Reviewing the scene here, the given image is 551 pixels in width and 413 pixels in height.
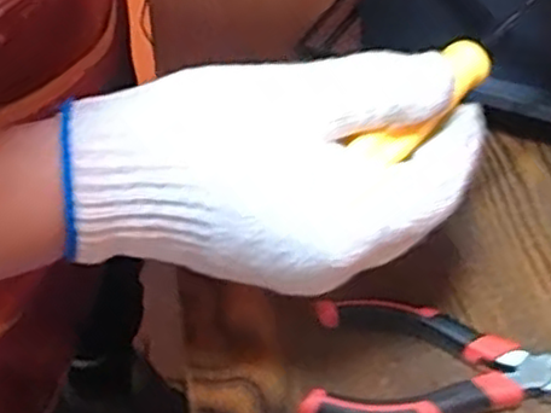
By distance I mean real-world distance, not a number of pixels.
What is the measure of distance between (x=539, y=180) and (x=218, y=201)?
0.244 m

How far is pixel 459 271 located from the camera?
1.331 feet

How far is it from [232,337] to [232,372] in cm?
2.0

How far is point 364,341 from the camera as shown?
38.3cm

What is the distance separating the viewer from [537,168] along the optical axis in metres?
0.449

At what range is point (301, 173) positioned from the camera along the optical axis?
0.891ft

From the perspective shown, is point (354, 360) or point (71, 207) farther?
point (354, 360)

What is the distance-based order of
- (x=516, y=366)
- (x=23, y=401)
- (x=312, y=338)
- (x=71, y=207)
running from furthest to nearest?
(x=23, y=401) > (x=312, y=338) > (x=516, y=366) > (x=71, y=207)

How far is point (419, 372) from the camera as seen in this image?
36.7cm

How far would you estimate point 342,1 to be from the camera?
1.621 ft

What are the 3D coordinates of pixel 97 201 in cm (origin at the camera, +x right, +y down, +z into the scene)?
(-5.9, -0.2, 26.4)

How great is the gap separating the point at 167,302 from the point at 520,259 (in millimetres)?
700

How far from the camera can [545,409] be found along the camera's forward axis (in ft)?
1.131

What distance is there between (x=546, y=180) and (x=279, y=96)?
0.737 feet

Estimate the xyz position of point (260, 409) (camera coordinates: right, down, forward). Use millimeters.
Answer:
(-7, 92, 360)

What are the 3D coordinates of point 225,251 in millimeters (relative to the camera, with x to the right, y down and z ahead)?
(-17, 16, 279)

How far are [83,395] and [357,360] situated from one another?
726 mm

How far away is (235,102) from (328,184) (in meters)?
0.043

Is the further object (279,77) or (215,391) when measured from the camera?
(215,391)

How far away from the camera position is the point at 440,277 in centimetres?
40.4

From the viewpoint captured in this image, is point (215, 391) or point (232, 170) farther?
point (215, 391)

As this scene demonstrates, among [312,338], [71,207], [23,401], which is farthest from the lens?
[23,401]

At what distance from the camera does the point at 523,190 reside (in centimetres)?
43.8
